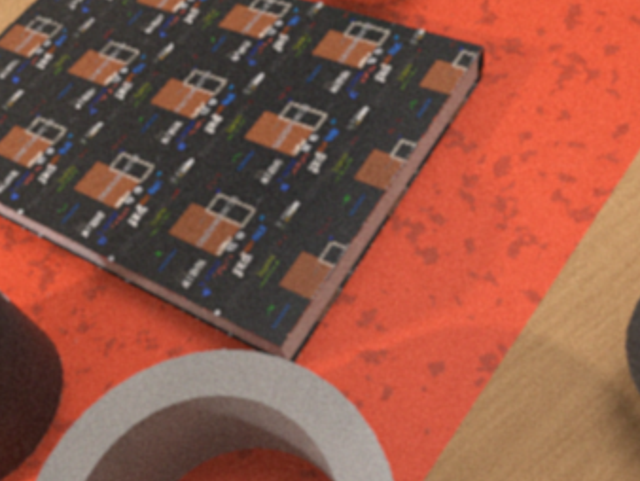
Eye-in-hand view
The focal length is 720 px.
[request] What is the direct line distance between the book seen at (197,137) and the point at (243,86) in cm? A rough figure will do.
[reply] 3 cm
[request] What is the true 3D distance from the point at (392,239) to the point at (72,110)?
A) 34 cm B) 8 cm C) 16 cm D) 72 cm
[reply] C)
[request] Depth to the book seen at (197,137), please.
A) 31 cm B) 18 cm
[reply] A)
[request] From where this photo was taken, how far away is the point at (336,396)?
A) 20 cm B) 38 cm C) 6 cm D) 11 cm
[reply] A)
[request] What depth would a depth sensor at the camera report for the point at (383,197)?
A) 28 cm B) 15 cm C) 8 cm D) 4 cm
[reply] A)
[request] Which is nearer to the camera, would you say: the point at (370,322) or the point at (72,110)?
A) the point at (370,322) B) the point at (72,110)
[reply] A)
[request] How far away from the viewer does the point at (243,86) sit?
A) 66 cm B) 32 cm
[reply] B)
